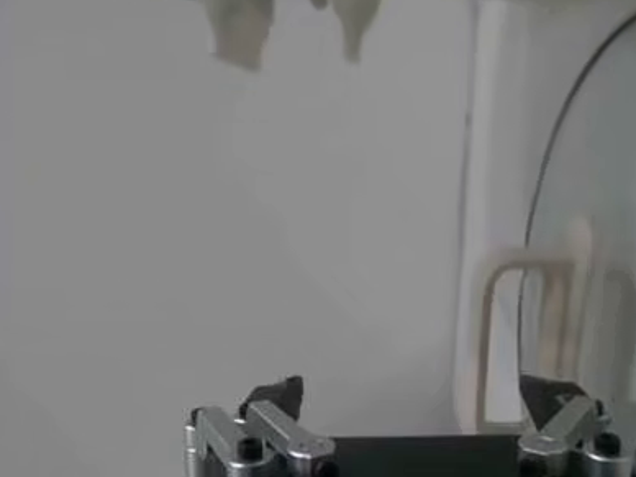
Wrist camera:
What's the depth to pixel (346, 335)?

Somewhere near 66.4 cm.

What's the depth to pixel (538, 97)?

Somewhere near 37.4 cm.

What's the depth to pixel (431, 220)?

Somewhere near 63.7 cm.

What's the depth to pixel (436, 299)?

Somewhere near 65.0 cm.

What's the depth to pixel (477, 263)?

Somewhere near 53.2 cm.

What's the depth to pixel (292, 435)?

Somewhere near 16.3 cm.

